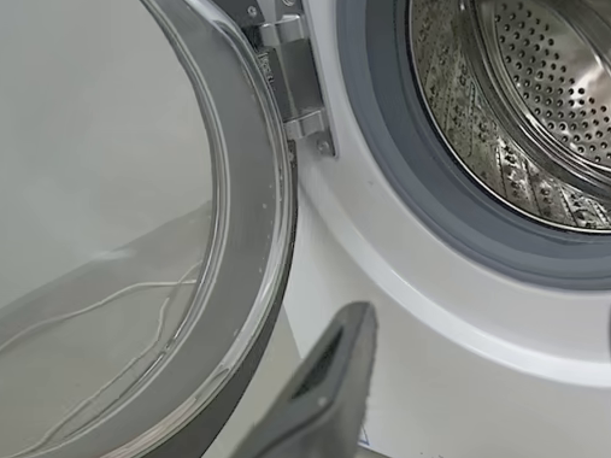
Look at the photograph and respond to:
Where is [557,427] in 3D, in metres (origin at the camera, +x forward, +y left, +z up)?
(0.486, -0.216, -0.176)

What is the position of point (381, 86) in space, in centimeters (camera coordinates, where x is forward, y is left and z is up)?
(49.7, -6.0, 11.4)

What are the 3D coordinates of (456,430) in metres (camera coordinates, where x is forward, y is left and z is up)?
(0.586, -0.147, -0.206)

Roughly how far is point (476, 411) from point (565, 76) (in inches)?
17.58

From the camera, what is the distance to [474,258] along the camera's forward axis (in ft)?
1.61

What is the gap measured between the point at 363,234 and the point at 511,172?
0.27 meters

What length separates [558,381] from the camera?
46.0 centimetres

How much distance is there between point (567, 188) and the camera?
0.73 metres

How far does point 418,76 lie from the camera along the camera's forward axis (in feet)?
1.76

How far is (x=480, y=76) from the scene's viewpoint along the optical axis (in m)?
0.78

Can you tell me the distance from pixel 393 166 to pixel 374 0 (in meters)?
0.13

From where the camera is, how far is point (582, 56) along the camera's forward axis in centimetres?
70.7

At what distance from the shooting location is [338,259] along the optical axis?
0.58 m

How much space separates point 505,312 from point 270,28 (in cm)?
29.1

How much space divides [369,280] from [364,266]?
0.52 inches

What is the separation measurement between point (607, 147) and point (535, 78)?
0.13 metres

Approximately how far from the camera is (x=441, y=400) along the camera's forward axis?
1.891 ft

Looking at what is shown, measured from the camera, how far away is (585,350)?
0.45 m
